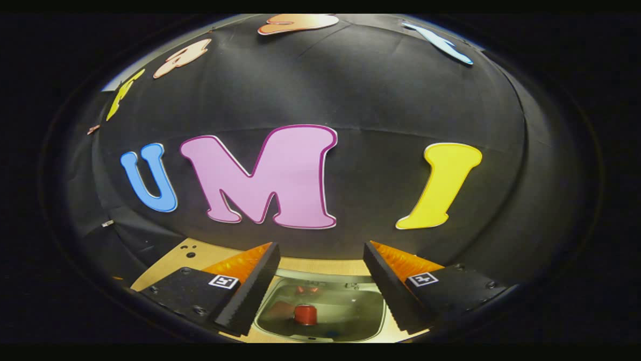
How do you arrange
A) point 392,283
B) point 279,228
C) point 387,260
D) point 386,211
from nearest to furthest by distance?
point 392,283, point 387,260, point 386,211, point 279,228

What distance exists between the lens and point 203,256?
1.999 ft

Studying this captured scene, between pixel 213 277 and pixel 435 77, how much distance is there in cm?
45.5

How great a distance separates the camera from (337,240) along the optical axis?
0.43 m

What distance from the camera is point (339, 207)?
0.37 m

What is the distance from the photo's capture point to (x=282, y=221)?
401 mm

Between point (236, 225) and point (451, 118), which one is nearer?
point (451, 118)

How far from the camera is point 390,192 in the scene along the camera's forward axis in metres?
0.35

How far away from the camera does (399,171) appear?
1.056 ft

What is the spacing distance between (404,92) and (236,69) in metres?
0.33

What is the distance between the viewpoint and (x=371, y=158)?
0.31m

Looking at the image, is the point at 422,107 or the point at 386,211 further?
the point at 386,211

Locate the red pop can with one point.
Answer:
(305, 314)

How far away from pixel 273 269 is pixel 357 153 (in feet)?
0.85

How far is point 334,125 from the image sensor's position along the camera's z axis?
11.31 inches

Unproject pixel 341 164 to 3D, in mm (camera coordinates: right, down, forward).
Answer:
(40, -35, 321)

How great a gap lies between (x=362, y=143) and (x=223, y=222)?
17.45 inches

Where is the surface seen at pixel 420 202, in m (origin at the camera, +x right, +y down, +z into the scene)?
(0.242, 0.059, 0.355)
